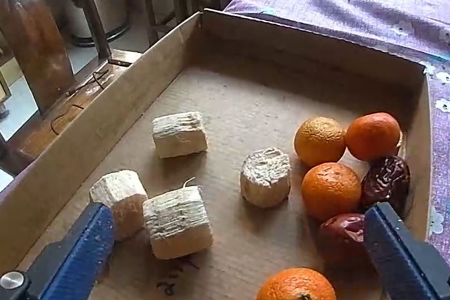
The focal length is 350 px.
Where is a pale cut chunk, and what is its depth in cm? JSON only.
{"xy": [178, 227], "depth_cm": 15.8}
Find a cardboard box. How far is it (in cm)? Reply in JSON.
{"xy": [257, 78], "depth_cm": 29.2}
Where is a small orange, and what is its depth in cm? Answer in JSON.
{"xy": [330, 189], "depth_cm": 18.0}
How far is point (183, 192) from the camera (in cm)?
17.0
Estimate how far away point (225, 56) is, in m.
0.31
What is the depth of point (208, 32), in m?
0.31
